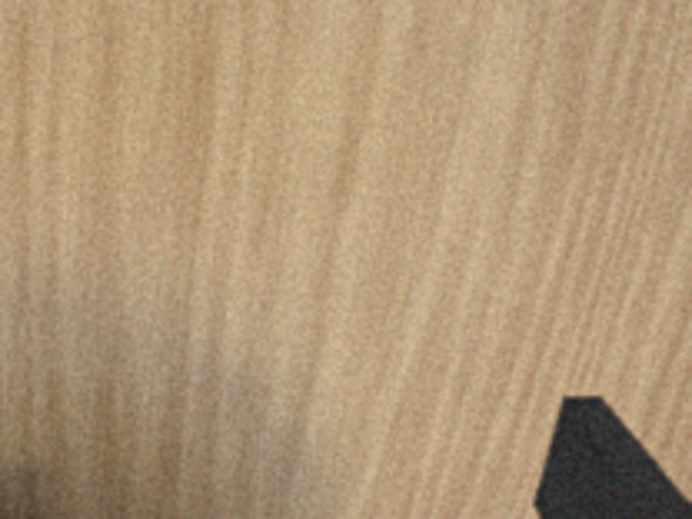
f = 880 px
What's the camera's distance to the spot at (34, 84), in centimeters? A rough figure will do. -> About 13 cm
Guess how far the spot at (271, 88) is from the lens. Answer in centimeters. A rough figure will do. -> About 14 cm
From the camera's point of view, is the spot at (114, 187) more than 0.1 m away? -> Yes
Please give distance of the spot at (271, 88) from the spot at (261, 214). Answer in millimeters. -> About 22 mm
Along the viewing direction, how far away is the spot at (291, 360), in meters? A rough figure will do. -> About 0.16 m
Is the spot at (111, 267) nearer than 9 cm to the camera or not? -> No
